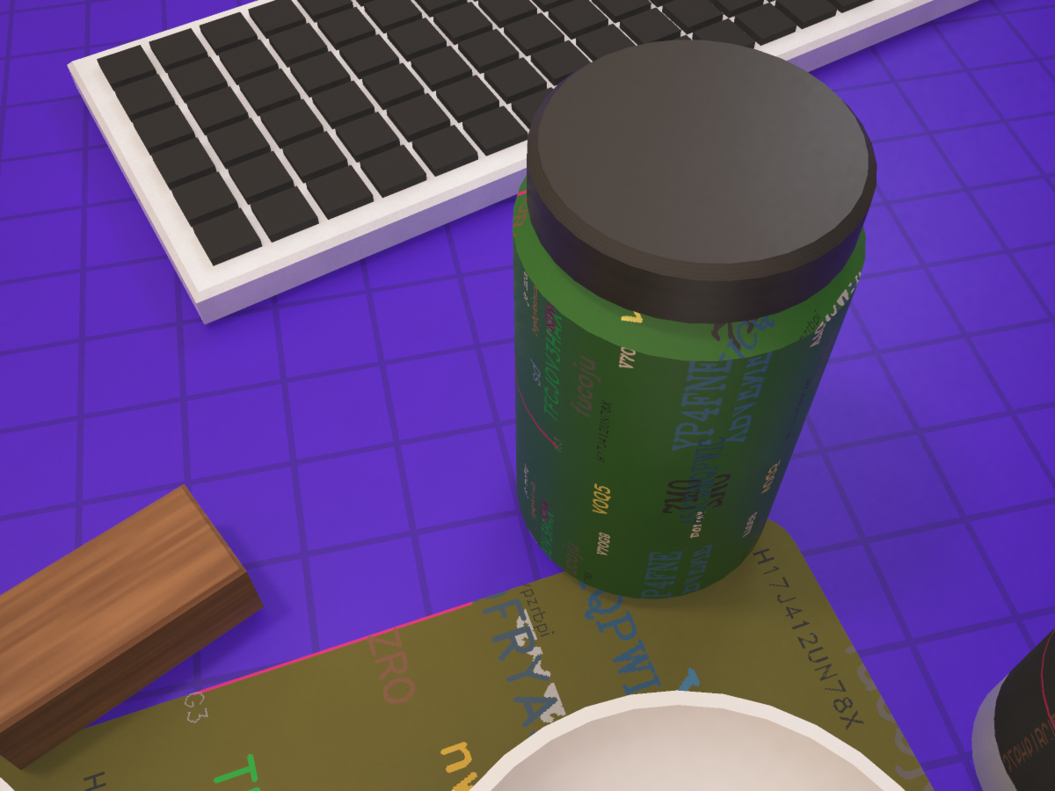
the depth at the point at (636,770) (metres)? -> 0.226 m from the camera.
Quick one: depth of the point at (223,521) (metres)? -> About 0.286 m.
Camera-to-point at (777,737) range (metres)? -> Its depth is about 0.216 m.
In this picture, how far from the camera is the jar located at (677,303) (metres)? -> Close to 0.177 m.
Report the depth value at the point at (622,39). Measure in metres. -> That's 0.380 m.
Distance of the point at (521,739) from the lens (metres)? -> It's about 0.251 m away.
